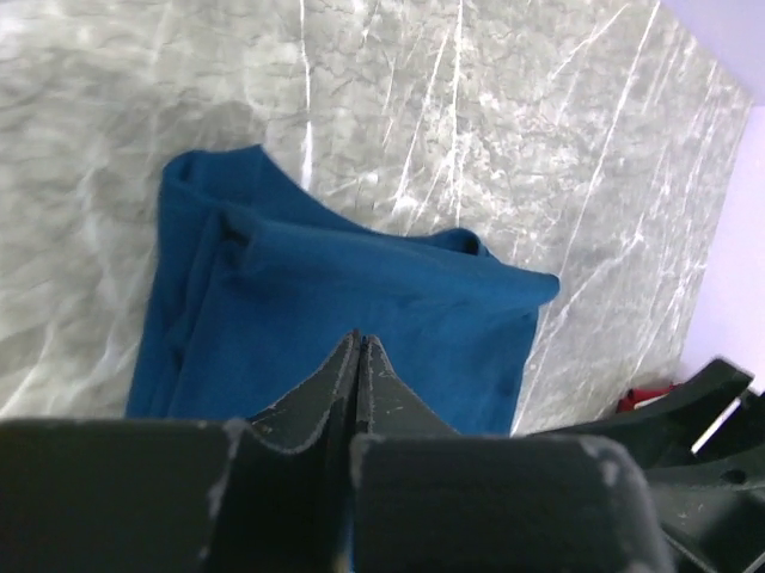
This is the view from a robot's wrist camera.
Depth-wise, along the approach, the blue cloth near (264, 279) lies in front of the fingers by five centimetres.
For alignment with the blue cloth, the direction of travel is left.
